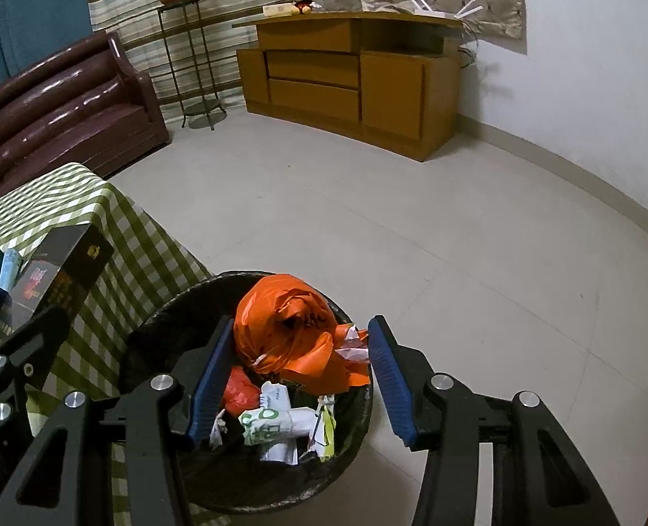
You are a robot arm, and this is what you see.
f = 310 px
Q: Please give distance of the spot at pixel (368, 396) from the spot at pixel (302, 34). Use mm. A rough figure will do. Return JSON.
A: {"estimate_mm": 1606}
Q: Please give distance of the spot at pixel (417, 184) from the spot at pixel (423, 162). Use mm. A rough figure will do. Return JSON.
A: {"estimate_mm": 203}
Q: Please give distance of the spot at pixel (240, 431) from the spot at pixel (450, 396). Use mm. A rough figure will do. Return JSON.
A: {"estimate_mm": 249}
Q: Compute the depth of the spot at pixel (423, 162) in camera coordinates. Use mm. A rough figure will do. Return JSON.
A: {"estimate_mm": 1364}
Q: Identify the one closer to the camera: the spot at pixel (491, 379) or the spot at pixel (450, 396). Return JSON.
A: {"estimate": "spot at pixel (450, 396)"}
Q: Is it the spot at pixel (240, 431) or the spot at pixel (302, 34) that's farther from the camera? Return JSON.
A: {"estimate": "spot at pixel (302, 34)"}
